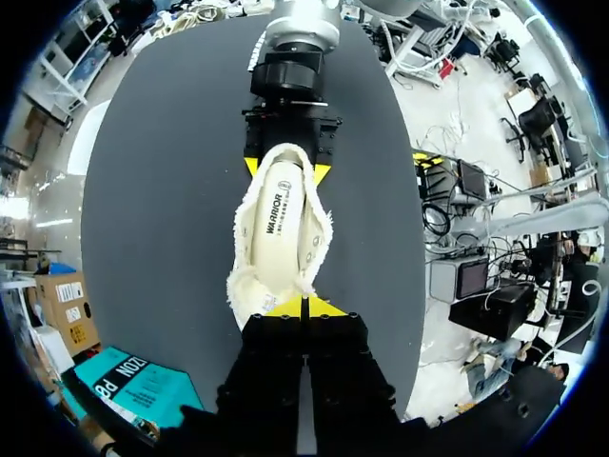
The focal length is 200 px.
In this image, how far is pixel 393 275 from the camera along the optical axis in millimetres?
284

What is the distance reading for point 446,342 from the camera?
1092mm

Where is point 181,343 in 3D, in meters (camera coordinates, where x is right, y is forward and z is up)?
(-0.206, 0.241, -0.198)

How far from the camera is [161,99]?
10.64 inches

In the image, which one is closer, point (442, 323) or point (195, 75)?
point (195, 75)

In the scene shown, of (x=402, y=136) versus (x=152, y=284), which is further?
(x=402, y=136)

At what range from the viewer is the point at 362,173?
292 millimetres

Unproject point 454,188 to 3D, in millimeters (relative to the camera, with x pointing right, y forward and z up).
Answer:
(753, 811, 177)

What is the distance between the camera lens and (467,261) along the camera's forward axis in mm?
780

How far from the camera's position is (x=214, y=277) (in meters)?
0.26

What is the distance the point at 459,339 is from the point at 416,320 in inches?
62.75

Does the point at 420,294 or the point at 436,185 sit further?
the point at 436,185

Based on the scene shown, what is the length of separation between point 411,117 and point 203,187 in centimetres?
151.0

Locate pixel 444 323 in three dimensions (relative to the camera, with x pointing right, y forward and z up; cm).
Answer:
(102.5, 109.2, -73.6)

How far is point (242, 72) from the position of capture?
29.0 cm

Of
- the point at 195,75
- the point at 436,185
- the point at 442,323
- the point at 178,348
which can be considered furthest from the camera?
the point at 442,323

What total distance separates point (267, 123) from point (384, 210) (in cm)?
21.3

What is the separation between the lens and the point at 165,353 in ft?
0.77

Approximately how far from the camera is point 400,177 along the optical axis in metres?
0.30

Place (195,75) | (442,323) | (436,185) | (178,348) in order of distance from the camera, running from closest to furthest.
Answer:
(178,348), (195,75), (436,185), (442,323)

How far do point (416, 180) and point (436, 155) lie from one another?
125.0cm

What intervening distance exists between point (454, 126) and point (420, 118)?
0.44 metres

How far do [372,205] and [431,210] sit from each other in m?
0.97
